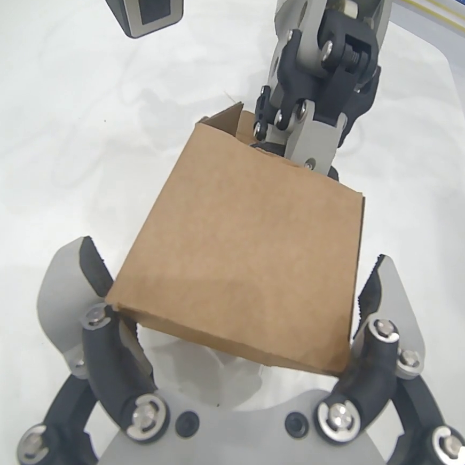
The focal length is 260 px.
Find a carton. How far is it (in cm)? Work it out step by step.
Position in the image: (250, 209)
Opposite edges: (158, 196), (353, 299)
Apparent span = sqrt((353 - 158)^2 + (299 - 196)^2) = 221 px
Physical span: about 8.3 cm
Depth = focal length * physical span / apparent span = 260 * 8.3 / 221 = 9.8 cm
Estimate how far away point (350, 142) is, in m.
0.26
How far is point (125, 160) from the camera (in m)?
0.18
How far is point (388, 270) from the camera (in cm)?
10.6
